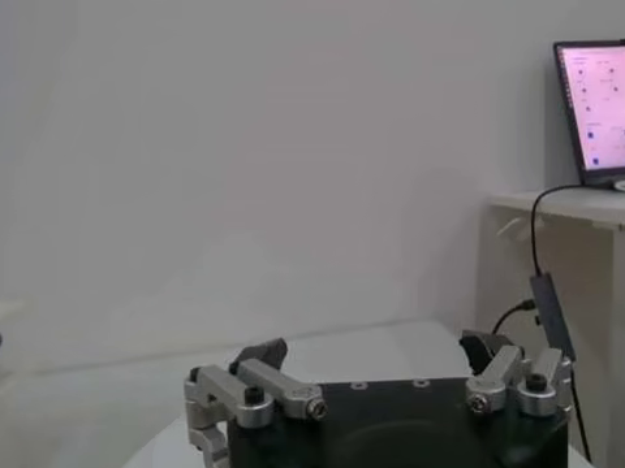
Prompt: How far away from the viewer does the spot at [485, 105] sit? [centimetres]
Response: 74

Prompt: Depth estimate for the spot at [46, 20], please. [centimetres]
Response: 67

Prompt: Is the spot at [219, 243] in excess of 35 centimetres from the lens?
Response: Yes.

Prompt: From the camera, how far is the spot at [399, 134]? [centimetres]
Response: 74

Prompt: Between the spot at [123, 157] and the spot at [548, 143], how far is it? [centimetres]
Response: 74

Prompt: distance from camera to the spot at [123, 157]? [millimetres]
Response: 709

